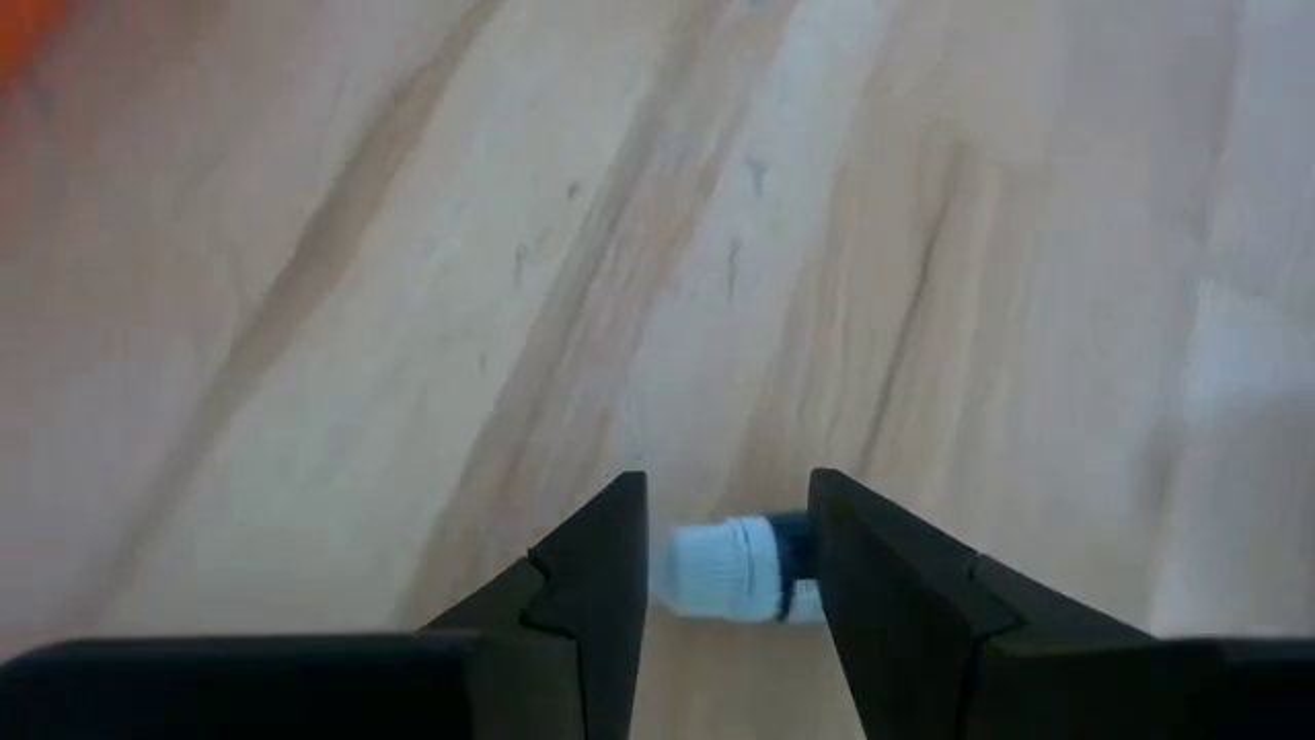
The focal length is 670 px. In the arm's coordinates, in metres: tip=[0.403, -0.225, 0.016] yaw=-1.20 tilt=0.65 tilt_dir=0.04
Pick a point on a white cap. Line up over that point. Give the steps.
White cap: at (720, 570)
Spot straight below the gripper: (694, 500)
Offset right in the picture ≈ 0.000 m
Offset up in the picture ≈ -0.013 m
Picture right, in the arm's axes = (cos(yaw), sin(yaw)) = (cos(-1.20), sin(-1.20)) = (0.362, -0.932)
Picture up, in the arm's axes = (-sin(yaw), cos(yaw)) = (0.932, 0.362)
Move = offset right × picture right + offset up × picture up = 0.000 × (0.362, -0.932) + (-0.013) × (0.932, 0.362) = (-0.012, -0.005) m
New position = tip + move = (0.403, -0.225) + (-0.012, -0.005) = (0.391, -0.230) m
Distance to move = √((-0.012)² + (-0.005)²) = 0.013 m
Lined up before moving (within 0.02 m)? 0.013 < 0.02, so yes
